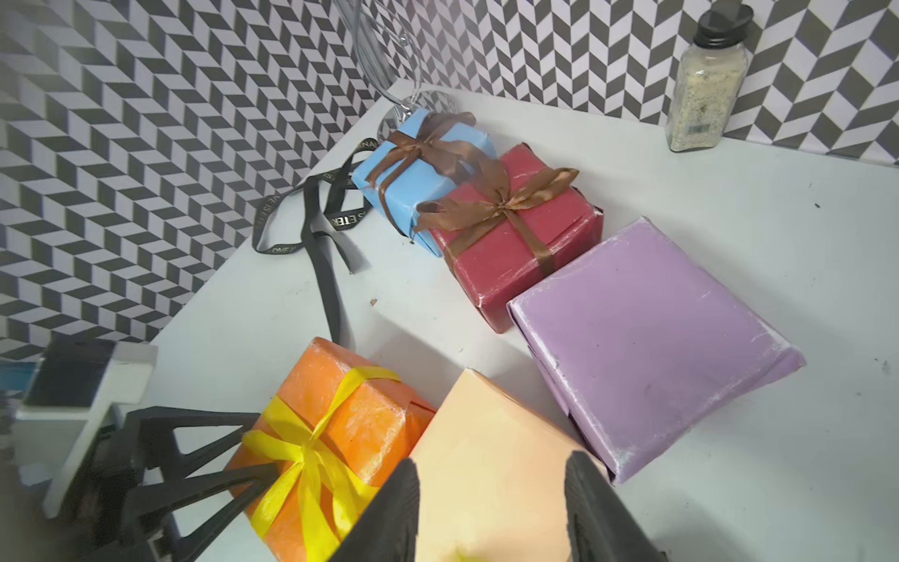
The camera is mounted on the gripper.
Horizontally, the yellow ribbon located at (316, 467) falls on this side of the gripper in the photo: left
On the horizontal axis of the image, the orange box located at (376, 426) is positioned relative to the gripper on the left.
